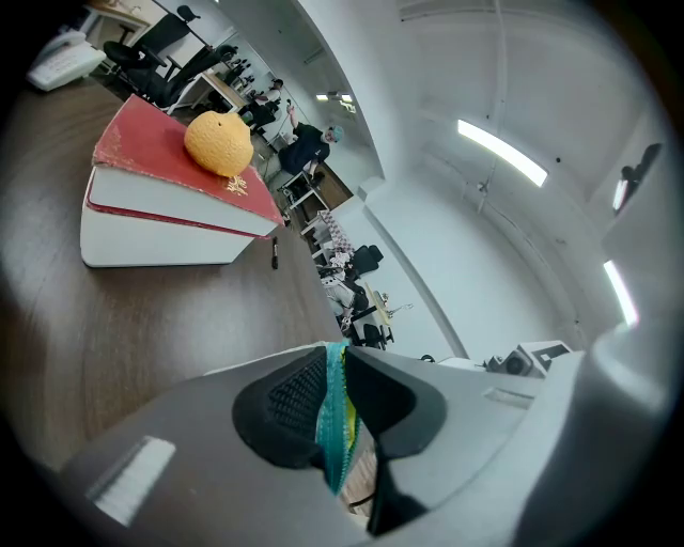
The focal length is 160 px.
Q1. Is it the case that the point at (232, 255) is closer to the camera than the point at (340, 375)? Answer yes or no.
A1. No

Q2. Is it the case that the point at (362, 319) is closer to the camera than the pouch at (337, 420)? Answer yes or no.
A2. No

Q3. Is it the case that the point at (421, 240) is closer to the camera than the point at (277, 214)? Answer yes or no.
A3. No

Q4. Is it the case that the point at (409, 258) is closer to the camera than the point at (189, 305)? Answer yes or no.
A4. No

